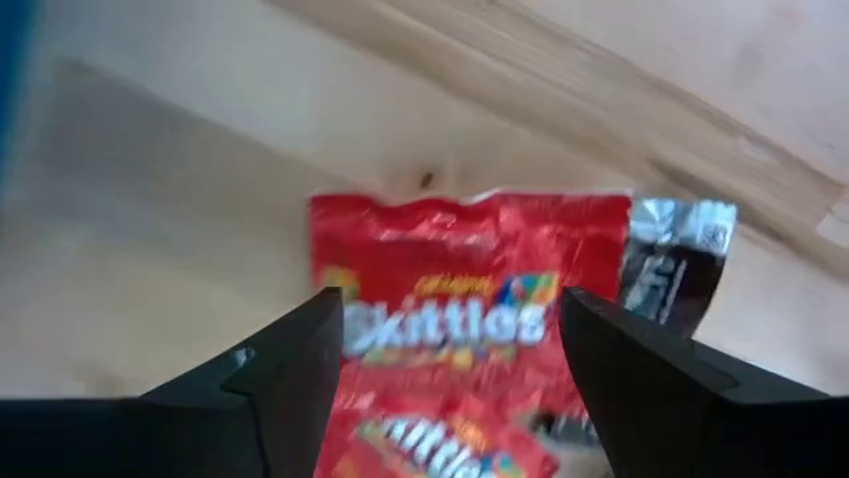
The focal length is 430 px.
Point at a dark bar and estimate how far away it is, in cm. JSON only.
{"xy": [677, 259], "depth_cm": 11.9}
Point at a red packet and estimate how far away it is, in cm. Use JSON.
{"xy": [471, 319], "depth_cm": 12.3}
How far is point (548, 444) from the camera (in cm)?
14.0
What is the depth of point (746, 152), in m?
0.124
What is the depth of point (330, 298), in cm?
9.5
